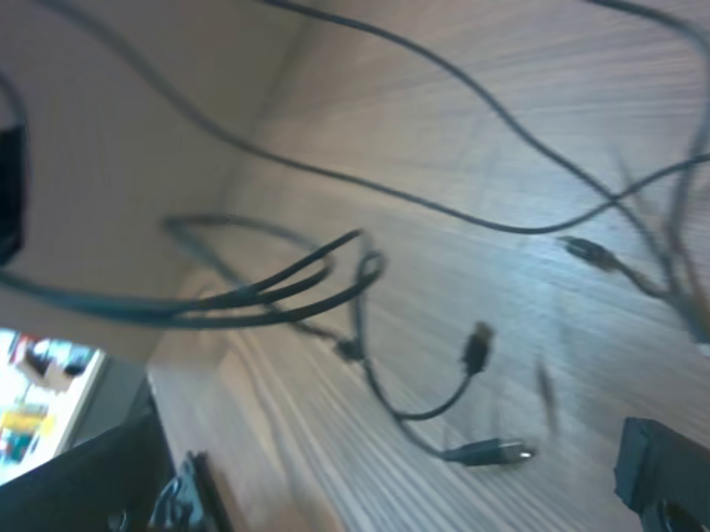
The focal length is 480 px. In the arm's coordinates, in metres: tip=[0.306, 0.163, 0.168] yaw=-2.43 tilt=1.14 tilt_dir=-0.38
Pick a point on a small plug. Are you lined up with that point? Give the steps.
Small plug: pixel (497, 451)
Going straight down, the gripper lands at: (698, 492)
Offset right in the image ≈ -0.103 m
Offset up in the image ≈ 0.027 m
Image right, in the arm's axes = (cos(yaw), sin(yaw)) = (cos(-2.43), sin(-2.43)) = (-0.757, -0.653)
Image up, in the arm's axes = (-sin(yaw), cos(yaw)) = (0.653, -0.757)
Move = offset right × image right + offset up × image up = -0.103 × (-0.757, -0.653) + 0.027 × (0.653, -0.757) = (0.096, 0.047) m
New position = tip + move = (0.306, 0.163) + (0.096, 0.047) = (0.402, 0.210) m
Length of the move = √(0.096² + 0.047²) = 0.107 m
Lined up (within 0.02 m)? 0.107 ≥ 0.02, so no
